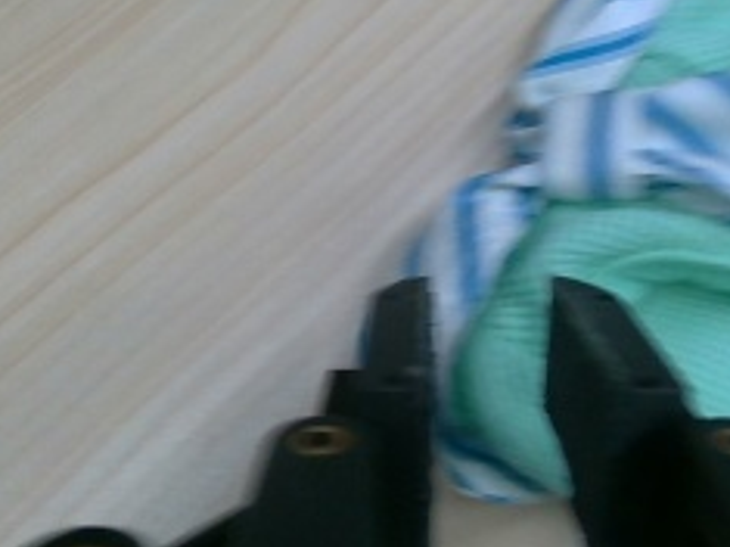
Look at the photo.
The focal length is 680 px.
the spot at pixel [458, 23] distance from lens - 0.187 m
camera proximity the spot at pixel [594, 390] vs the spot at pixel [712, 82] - the spot at pixel [594, 390]
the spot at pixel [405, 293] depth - 0.099 m
